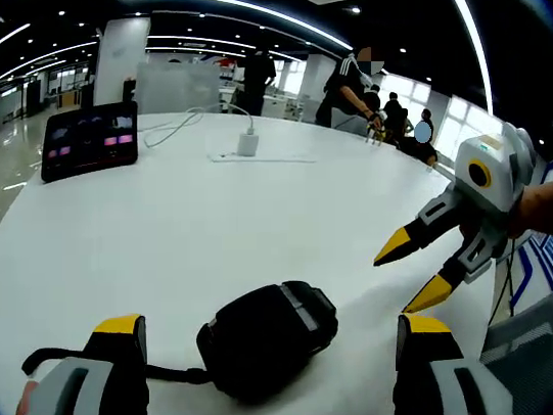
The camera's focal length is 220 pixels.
- Can you tell how far the spot at <297, 41> is from the camera (cm)? Just the number.
= 439
- distance camera the spot at <223, 50>
[cm] Just the number.
= 487
- I want the depth gap: how far behind the spot at <462, 198> is the spot at <169, 250> (cm)? Just the number.
= 6
- I need to know which is nearer the camera, the spot at <206, 52> or the spot at <337, 107>.
= spot at <337, 107>
- Tell me the distance from the viewpoint to the spot at <371, 227>. [cm] Just the number.
= 37
- So how far is the spot at <371, 227> from the spot at <169, 250> (cm)? Just the number.
= 33
